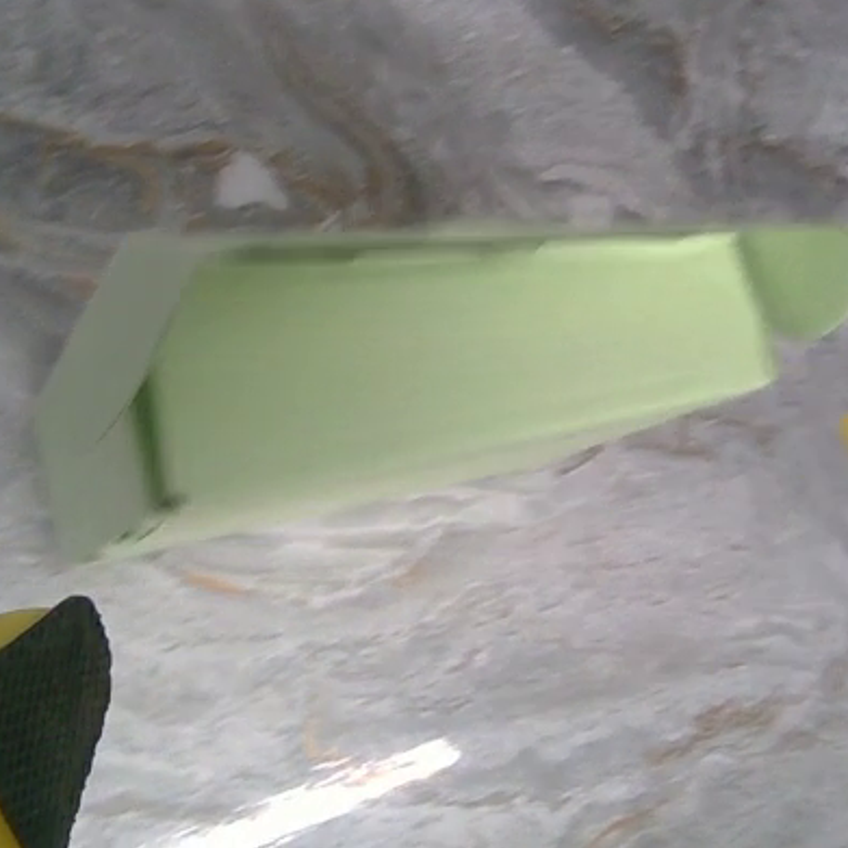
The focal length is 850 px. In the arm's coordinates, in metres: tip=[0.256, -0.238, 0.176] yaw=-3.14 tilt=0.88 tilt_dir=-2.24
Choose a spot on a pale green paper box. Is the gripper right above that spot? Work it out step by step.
Pale green paper box: pixel (243, 384)
Spot straight below the gripper: (145, 570)
Offset right in the picture ≈ -0.012 m, ignoring height (the point only appears right of the landing spot because of the viewpoint)
Offset up in the picture ≈ 0.036 m
Picture right, in the arm's axes = (cos(yaw), sin(yaw)) = (cos(-3.14), sin(-3.14)) = (-1.000, -0.002)
Picture up, in the arm's axes = (-sin(yaw), cos(yaw)) = (0.002, -1.000)
Move = offset right · picture right + offset up · picture up = -0.012 · (-1.000, -0.002) + 0.036 · (0.002, -1.000) = (0.012, -0.036) m
New position = tip + move = (0.256, -0.238) + (0.012, -0.036) = (0.268, -0.274) m
Distance to move = √(0.012² + (-0.036)²) = 0.038 m
Lined up (within 0.02 m)? 0.038 ≥ 0.02, so no
